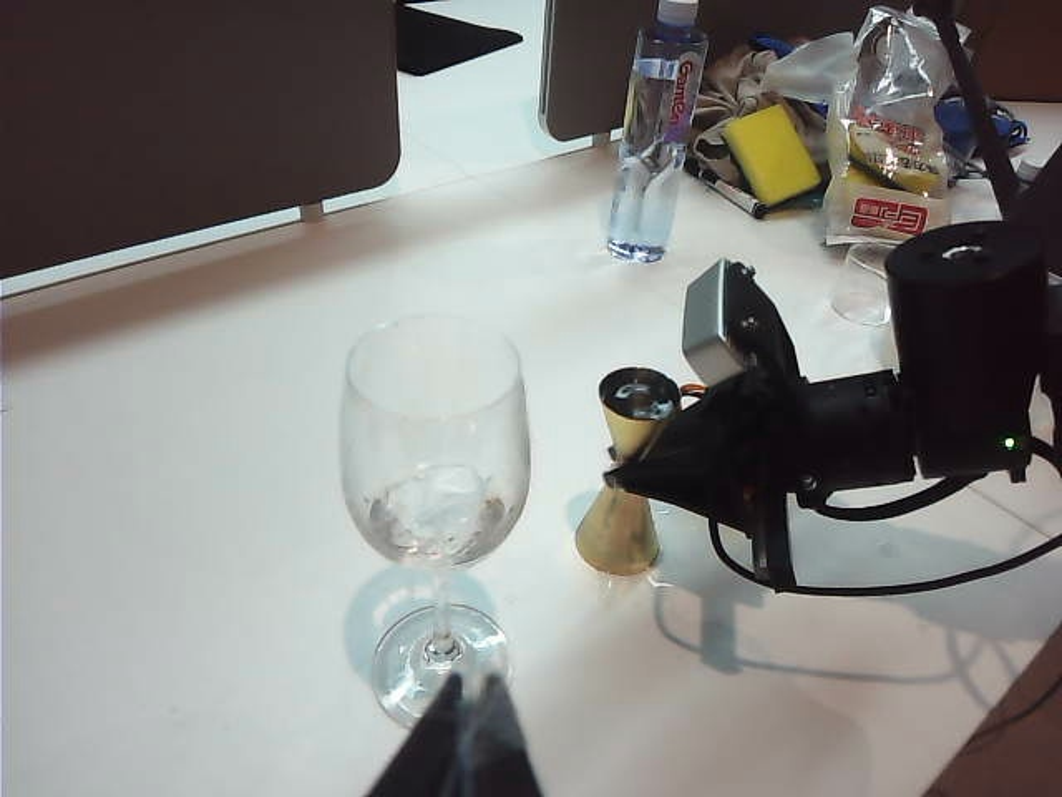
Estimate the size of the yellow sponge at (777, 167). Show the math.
Actual span ≈ 10.2 cm
Edge pixels: (751, 115), (792, 197)
Span in the image = √((792 - 751)² + (197 - 115)²) = 92 px
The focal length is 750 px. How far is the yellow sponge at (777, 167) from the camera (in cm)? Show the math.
Distance from the camera = focal length × actual span / span in the image = 750 × 10.2 / 92 = 83.2 cm
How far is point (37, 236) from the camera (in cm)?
60.2
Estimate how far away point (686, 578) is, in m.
0.46
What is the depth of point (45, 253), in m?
0.61
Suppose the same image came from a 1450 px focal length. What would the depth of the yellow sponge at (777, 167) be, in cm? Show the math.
Distance from the camera = focal length × actual span / span in the image = 1450 × 10.2 / 92 = 160.8 cm
